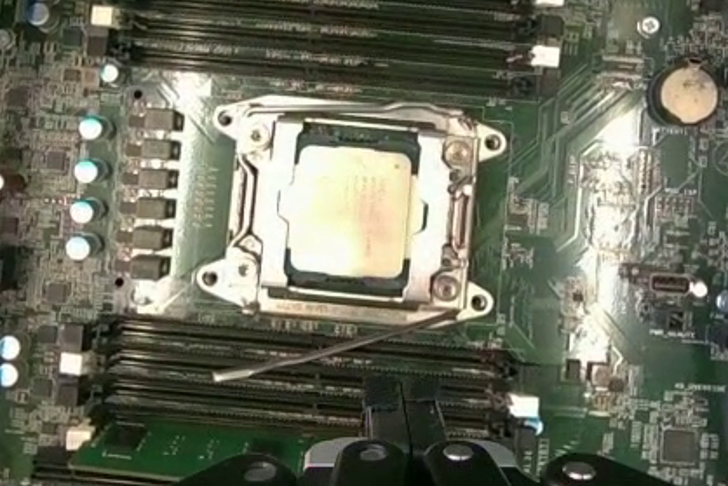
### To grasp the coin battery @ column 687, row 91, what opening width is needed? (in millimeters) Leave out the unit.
24

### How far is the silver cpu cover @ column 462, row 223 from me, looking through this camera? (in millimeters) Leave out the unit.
236

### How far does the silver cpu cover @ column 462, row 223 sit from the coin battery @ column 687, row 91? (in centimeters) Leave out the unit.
9.0

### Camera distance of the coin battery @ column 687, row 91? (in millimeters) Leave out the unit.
238

